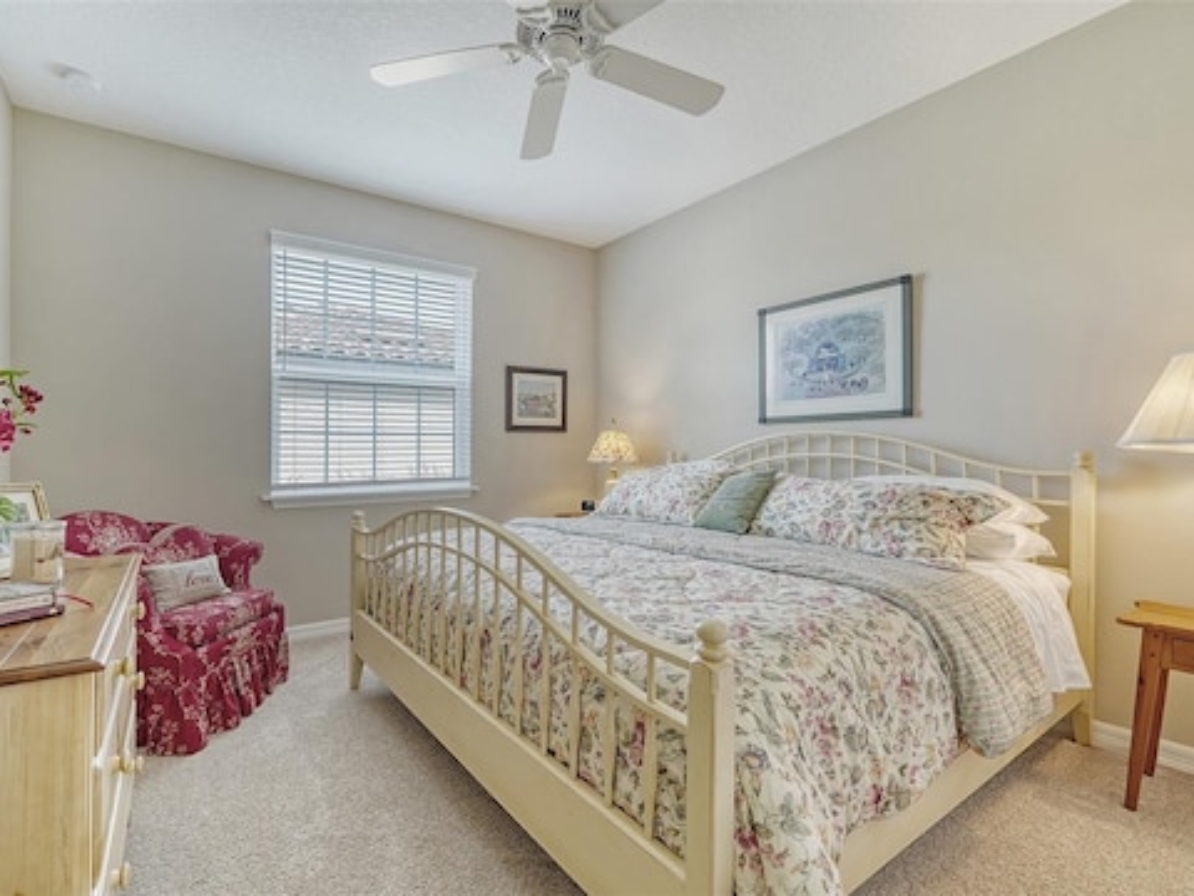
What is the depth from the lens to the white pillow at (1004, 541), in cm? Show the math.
Edges: (965, 545), (1053, 547)
Real size across the view ≈ 33.3 cm
Size in pixels = √((1053 − 965)² + (547 − 545)²) = 88 px
Focal length ≈ 600 px
Depth = focal length × real size / size in pixels = 600 × 33.3 / 88 = 227.0 cm
